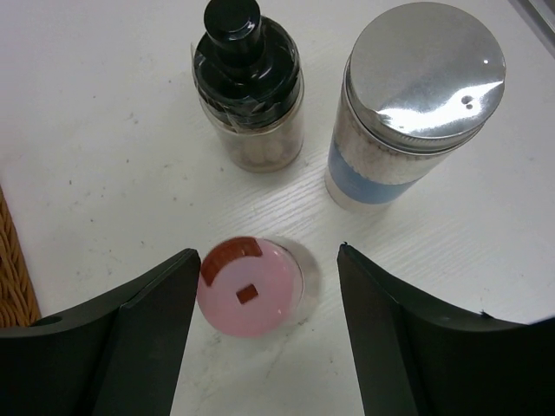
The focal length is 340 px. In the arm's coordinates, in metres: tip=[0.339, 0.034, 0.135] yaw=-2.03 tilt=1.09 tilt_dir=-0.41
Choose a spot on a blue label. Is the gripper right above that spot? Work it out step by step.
Blue label: at (359, 188)
Where the gripper would land: (270, 256)
Offset right in the image: about 0.048 m
Offset up in the image: about 0.041 m
Image right, in the arm's axes = (cos(yaw), sin(yaw)) = (cos(-2.03), sin(-2.03)) = (-0.443, -0.896)
Image up, in the arm's axes = (-sin(yaw), cos(yaw)) = (0.896, -0.443)
Move = offset right * image right + offset up * image up = 0.048 * (-0.443, -0.896) + 0.041 * (0.896, -0.443) = (0.015, -0.061) m
Target = tip + move = (0.339, 0.034) + (0.015, -0.061) = (0.354, -0.027) m
Distance to move = sqrt(0.015^2 + (-0.061)^2) = 0.063 m
Lined up (within 0.02 m)? 0.063 >= 0.02, so no
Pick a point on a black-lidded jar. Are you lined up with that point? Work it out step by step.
Black-lidded jar: at (247, 74)
Where the gripper would land: (270, 256)
Offset right in the image: about -0.009 m
Offset up in the image: about 0.089 m
Image right, in the arm's axes = (cos(yaw), sin(yaw)) = (cos(-2.03), sin(-2.03)) = (-0.443, -0.896)
Image up, in the arm's axes = (-sin(yaw), cos(yaw)) = (0.896, -0.443)
Move = offset right * image right + offset up * image up = -0.009 * (-0.443, -0.896) + 0.089 * (0.896, -0.443) = (0.084, -0.031) m
Target = tip + move = (0.339, 0.034) + (0.084, -0.031) = (0.423, 0.003) m
Distance to move = sqrt(0.084^2 + (-0.031)^2) = 0.090 m
Lined up (within 0.02 m)? 0.090 >= 0.02, so no
